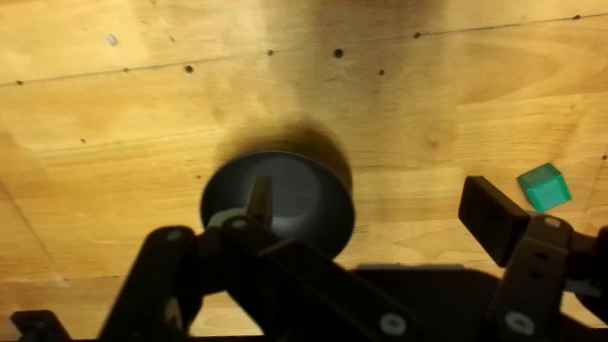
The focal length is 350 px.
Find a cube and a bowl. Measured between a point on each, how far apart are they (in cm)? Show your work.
Cube: at (544, 187), depth ~ 39.8 cm
Bowl: at (304, 190), depth ~ 43.7 cm
Difference in the image plane ~ 27.4 cm
Depth difference = 43.7 - 39.8 = 3.9 cm
Total distance = sqrt(difference in the image plane**2 + depth difference**2) = sqrt(27.4**2 + 3.9**2) = 27.7 cm
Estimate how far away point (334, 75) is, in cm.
37.6
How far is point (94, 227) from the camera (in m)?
0.496
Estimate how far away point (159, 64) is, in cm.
38.4
